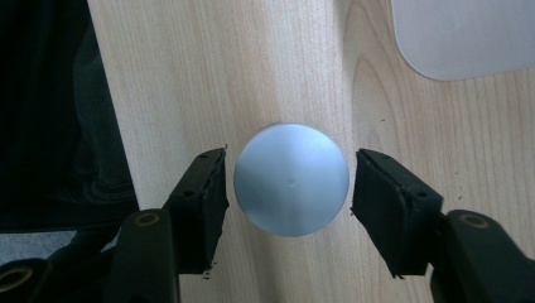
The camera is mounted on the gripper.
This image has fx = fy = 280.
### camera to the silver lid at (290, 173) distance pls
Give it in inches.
3.7

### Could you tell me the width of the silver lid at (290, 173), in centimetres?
3.9

